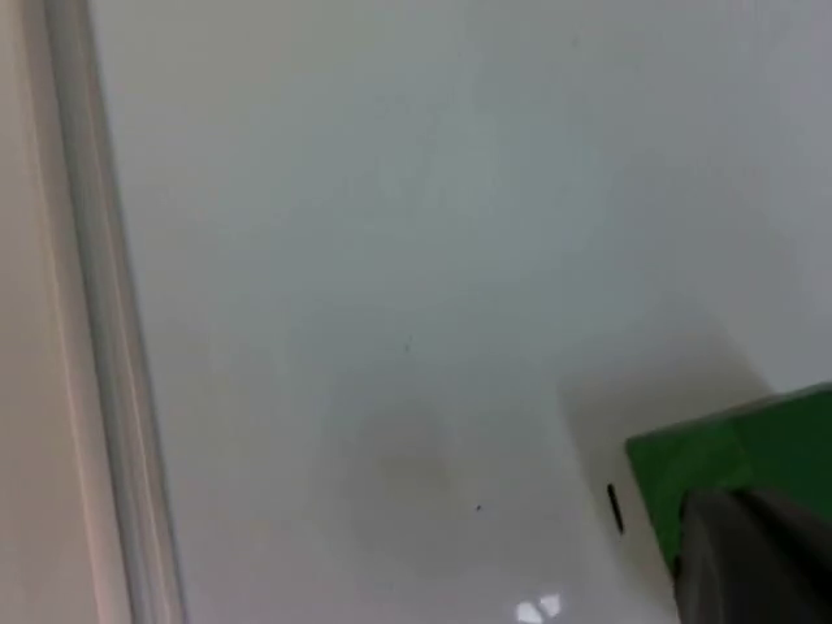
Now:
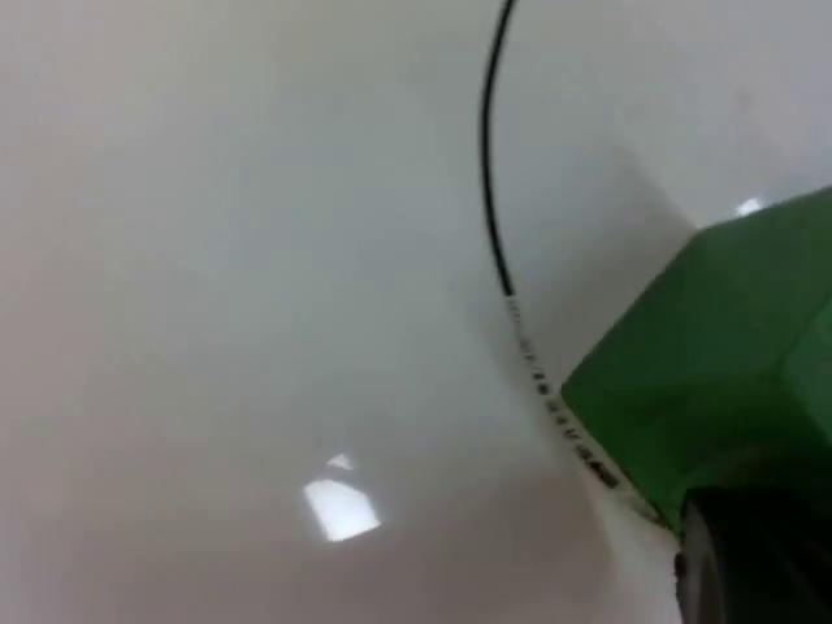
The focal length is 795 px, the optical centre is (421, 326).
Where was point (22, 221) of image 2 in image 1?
[757, 314]
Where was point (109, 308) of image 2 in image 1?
[789, 370]
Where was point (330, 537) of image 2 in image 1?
out of view
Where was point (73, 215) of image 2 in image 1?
[779, 318]
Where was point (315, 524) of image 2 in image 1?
out of view
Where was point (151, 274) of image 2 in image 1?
[810, 359]
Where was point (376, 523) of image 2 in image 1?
out of view
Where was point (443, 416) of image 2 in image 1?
out of view
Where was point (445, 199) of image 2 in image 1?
out of view
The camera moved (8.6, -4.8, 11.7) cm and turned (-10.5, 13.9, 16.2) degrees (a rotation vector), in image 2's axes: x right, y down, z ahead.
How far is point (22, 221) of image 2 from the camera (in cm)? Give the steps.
Same point in image 1: (757, 314)
Lens distortion: small
Corrected for the turn = (757, 314) rotated by (10.5, -13.9, -16.2) degrees = (519, 109)
Disparity in x = 519 - 22 = 497 px
Pixels from centre = 519 - 421 = 98 px
Depth = (focal length * move right - pixels from centre * move ahead) / disparity = (795 * 8.6 - 98 * 11.7) / 497 = (6837 - 1146.6) / 497 = 5690.4 / 497 = 11.4 cm
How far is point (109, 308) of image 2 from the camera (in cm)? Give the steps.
Same point in image 1: (789, 370)
Lens distortion: small
Corrected for the turn = (789, 370) rotated by (10.5, -13.9, -16.2) degrees = (559, 155)
Disparity in x = 559 - 109 = 450 px
Pixels from centre = 559 - 421 = 138 px
Depth = (focal length * move right - pixels from centre * move ahead) / disparity = (795 * 8.6 - 138 * 11.7) / 450 = (6837 - 1614.6) / 450 = 5222.4 / 450 = 11.6 cm
